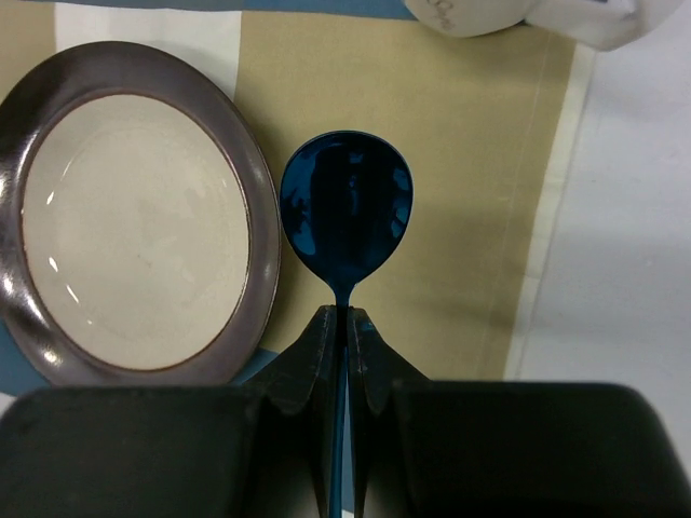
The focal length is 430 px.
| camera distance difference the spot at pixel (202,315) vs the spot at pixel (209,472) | 229 millimetres |
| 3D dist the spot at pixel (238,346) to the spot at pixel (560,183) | 194 millimetres |
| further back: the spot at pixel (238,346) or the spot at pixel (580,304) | the spot at pixel (238,346) |
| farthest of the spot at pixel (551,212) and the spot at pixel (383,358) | the spot at pixel (551,212) |
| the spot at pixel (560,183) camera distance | 208 millimetres |
